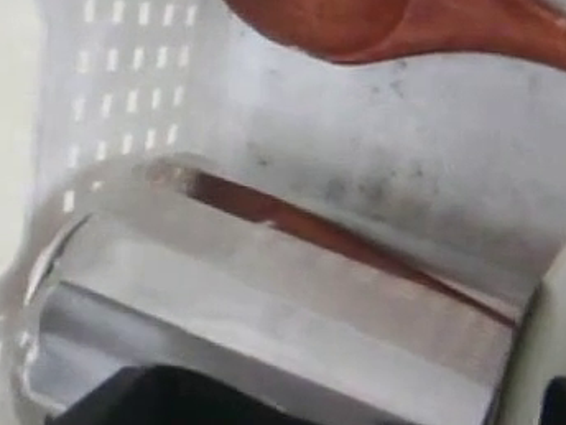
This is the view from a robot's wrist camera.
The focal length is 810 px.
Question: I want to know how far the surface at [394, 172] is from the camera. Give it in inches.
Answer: approximately 6.6 inches

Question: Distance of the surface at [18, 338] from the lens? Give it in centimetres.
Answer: approximately 14.7 centimetres

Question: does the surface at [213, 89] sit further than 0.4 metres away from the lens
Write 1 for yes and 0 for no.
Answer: 0

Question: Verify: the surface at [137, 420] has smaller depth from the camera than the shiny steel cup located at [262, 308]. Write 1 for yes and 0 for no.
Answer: 1

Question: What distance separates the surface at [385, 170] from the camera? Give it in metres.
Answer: approximately 0.168 metres

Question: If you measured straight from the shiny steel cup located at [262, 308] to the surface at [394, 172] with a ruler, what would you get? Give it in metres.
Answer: approximately 0.049 metres

